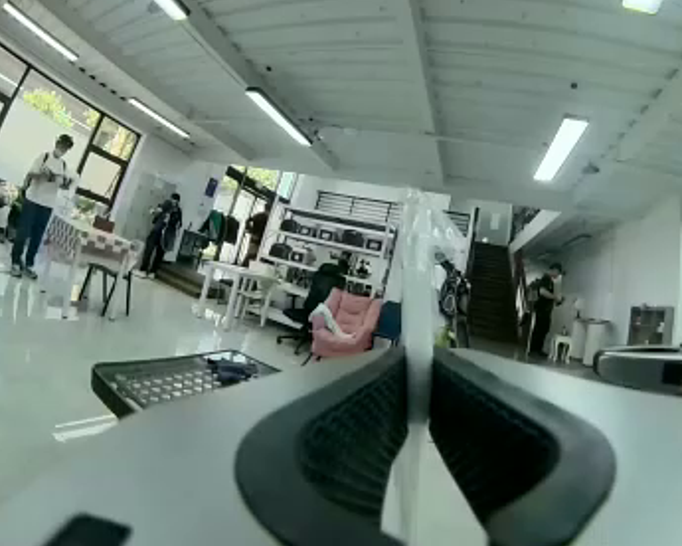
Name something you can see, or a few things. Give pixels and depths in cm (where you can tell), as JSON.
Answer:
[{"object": "clear wrapper", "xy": [416, 264]}, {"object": "table", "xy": [184, 378], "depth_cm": 97.3}]

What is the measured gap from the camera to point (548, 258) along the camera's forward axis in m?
4.906

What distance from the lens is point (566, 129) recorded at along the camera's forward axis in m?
1.632

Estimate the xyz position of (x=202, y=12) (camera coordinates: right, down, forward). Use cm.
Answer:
(-141.1, -220.2, 205.3)

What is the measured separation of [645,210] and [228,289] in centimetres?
704.3

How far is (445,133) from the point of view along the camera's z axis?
9.914ft

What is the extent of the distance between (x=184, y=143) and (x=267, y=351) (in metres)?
4.206

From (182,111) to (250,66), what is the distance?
6.786ft

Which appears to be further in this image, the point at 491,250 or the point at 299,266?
the point at 491,250

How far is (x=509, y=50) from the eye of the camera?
154.2 centimetres

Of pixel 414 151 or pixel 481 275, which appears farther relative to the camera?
pixel 481 275

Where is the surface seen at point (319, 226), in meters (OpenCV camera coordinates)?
(-0.350, -0.712, 4.693)

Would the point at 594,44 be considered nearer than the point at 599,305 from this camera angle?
Yes

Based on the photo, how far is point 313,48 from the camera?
2.269m

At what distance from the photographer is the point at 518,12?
1.202m

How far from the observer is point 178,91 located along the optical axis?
379.5cm

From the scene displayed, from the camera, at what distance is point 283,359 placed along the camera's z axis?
136.70 inches

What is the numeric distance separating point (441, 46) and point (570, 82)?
1116mm
